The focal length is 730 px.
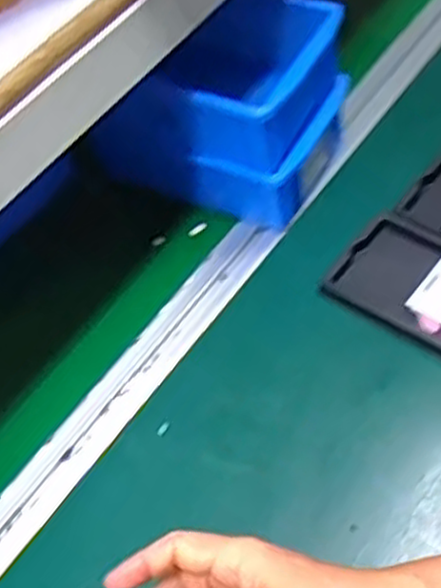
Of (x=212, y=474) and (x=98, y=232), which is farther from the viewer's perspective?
(x=98, y=232)

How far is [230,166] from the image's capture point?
1.989ft

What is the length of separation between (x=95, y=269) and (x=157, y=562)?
359mm

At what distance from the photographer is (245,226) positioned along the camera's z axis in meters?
0.637

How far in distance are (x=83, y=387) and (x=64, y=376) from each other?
0.019 meters

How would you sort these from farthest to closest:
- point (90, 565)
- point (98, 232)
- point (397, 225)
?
point (98, 232)
point (397, 225)
point (90, 565)

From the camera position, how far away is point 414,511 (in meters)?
0.465

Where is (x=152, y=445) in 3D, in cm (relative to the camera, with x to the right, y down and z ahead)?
(-4.8, 11.1, 53.3)

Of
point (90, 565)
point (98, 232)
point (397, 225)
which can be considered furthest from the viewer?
point (98, 232)

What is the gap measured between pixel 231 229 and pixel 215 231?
0.090 feet

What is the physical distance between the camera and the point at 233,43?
633mm

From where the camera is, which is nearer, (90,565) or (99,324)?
(90,565)

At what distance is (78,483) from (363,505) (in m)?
0.211

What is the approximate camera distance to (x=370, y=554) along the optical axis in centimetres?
45.5

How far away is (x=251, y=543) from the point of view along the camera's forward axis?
372 millimetres

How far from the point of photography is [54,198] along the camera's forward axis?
2.238ft

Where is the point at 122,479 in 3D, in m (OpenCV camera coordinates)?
(-0.070, 0.135, 0.531)

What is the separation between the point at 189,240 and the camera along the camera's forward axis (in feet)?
2.224

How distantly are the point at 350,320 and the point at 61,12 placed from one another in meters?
0.276

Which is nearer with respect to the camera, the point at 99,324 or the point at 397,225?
the point at 397,225

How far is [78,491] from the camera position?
1.775 ft

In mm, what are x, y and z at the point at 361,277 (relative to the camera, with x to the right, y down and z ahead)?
(112, -12, 583)

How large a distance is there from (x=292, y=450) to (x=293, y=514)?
0.157ft
